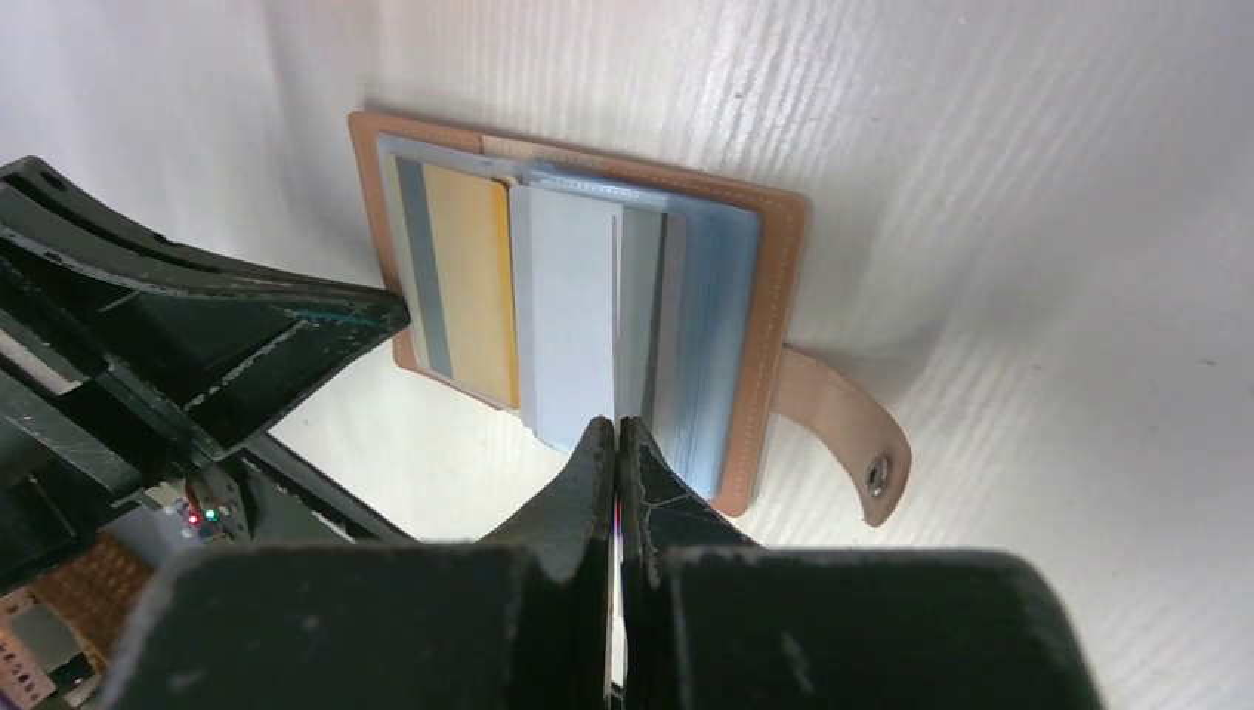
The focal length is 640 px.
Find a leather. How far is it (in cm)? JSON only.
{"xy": [824, 403], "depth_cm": 17.5}
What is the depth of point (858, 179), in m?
0.15
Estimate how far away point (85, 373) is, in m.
0.18
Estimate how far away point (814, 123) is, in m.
0.15
